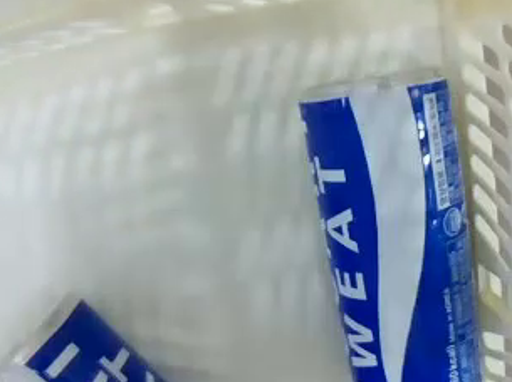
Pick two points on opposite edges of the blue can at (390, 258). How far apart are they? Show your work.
Physical span ≈ 4.8 cm
Edge pixels: (332, 268), (469, 245)
Span in the image = √((469 − 332)² + (268 − 245)²) = 139 px
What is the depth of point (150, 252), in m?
0.239
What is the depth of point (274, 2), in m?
0.212
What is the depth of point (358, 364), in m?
0.221
